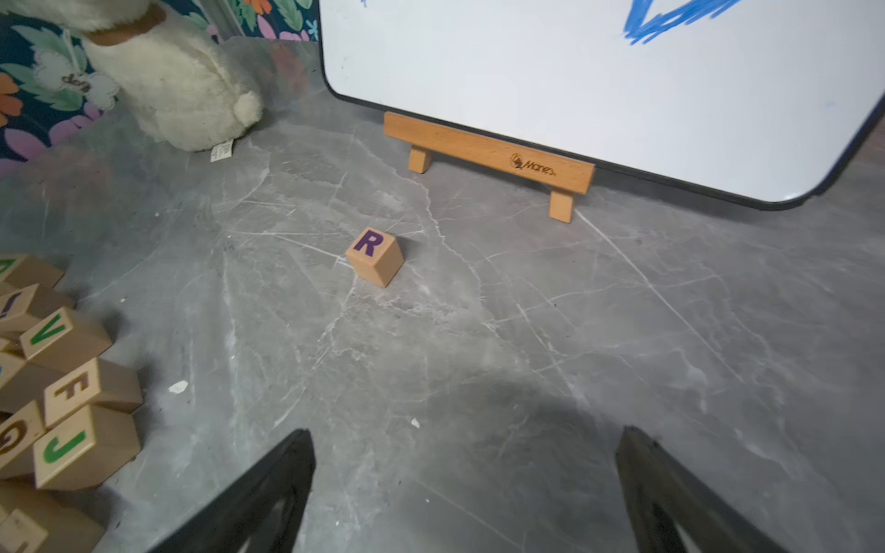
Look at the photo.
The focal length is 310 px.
In image space, the end effector points at the plush toy after moving up.
The lateral shift required before the jaws line up with the whiteboard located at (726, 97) is 160 millimetres right.
The horizontal and vertical correction to target the wooden stand located at (567, 173) is 79 millimetres right and 45 millimetres up.
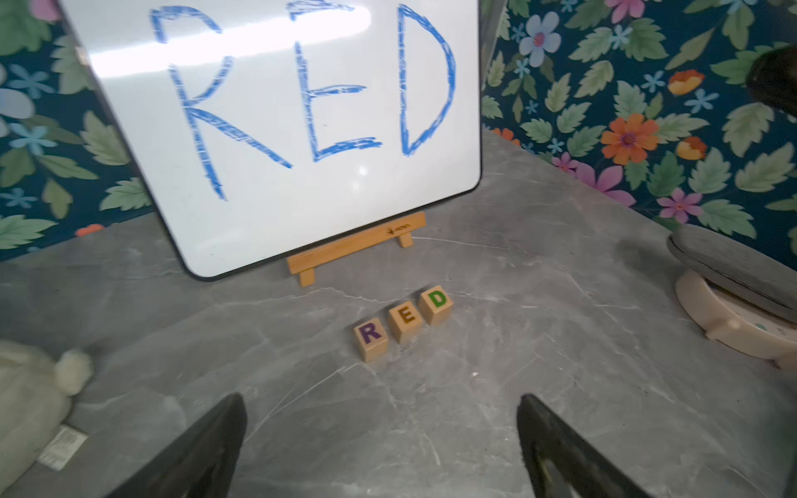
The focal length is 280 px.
In image space, the end effector points at the whiteboard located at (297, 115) after moving up.
The lateral shift required before the jaws line up with the wooden stand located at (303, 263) is 100 millimetres left.
